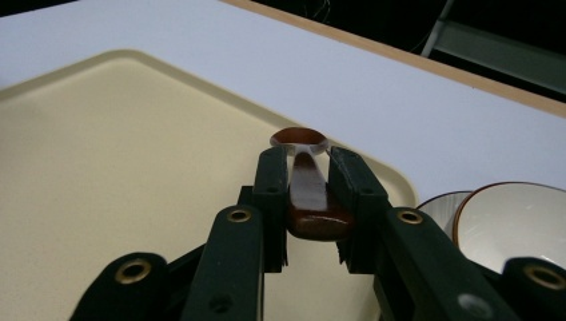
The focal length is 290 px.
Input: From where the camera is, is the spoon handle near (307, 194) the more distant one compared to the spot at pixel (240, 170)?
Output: No
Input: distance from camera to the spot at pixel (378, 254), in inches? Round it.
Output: Looks like 3in.
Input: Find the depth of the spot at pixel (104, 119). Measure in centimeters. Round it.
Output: Close to 35cm.
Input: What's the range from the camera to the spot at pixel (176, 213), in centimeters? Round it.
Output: It's roughly 28cm from the lens.
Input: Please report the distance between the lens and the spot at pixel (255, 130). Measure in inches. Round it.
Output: Close to 14in.
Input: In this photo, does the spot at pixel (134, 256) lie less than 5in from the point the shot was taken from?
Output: Yes
